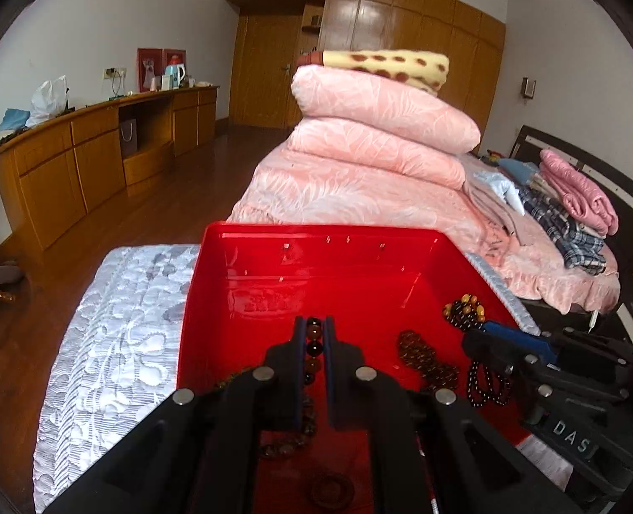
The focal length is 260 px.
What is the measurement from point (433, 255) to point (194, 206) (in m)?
1.362

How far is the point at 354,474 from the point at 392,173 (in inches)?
32.56

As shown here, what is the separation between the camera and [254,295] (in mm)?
241

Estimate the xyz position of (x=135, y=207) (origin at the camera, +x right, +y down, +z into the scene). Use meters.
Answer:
(-1.050, -0.295, 1.217)

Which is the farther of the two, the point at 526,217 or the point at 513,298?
the point at 526,217

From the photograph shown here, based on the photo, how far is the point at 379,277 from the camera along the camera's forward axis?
28.8cm

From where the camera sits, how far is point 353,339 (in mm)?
217

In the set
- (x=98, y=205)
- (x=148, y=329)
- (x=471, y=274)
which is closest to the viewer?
(x=148, y=329)

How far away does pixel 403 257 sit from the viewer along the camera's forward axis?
281 millimetres

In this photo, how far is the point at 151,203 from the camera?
1.277 m

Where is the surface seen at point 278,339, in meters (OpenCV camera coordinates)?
(-0.032, 0.068, 0.205)

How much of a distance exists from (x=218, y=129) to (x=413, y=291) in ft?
11.625

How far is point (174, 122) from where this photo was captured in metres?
1.628

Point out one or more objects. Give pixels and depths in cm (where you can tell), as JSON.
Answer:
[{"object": "dark ring", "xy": [332, 489]}, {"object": "wooden sideboard", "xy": [81, 155]}, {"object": "brown bead bracelet", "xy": [313, 352]}, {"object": "silver floral cloth", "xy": [115, 348], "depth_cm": 16.1}, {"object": "red tray", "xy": [245, 276], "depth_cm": 25.2}]

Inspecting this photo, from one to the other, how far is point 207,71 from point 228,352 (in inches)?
137.81

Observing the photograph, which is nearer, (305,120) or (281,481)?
(281,481)

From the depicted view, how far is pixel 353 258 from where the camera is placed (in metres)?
0.268

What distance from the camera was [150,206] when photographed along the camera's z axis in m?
1.252
